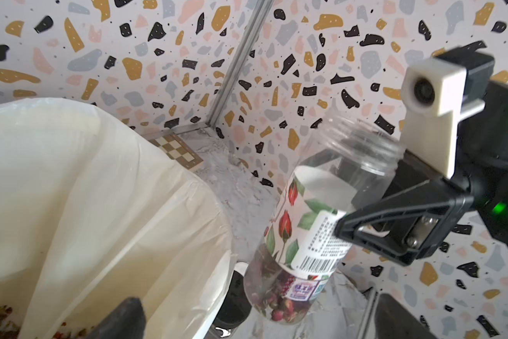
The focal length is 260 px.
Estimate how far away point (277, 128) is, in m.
0.810
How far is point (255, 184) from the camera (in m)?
0.813
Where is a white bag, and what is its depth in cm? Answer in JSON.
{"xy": [52, 218], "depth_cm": 30.9}
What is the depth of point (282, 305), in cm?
20.6
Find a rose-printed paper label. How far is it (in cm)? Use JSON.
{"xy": [304, 247], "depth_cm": 18.4}
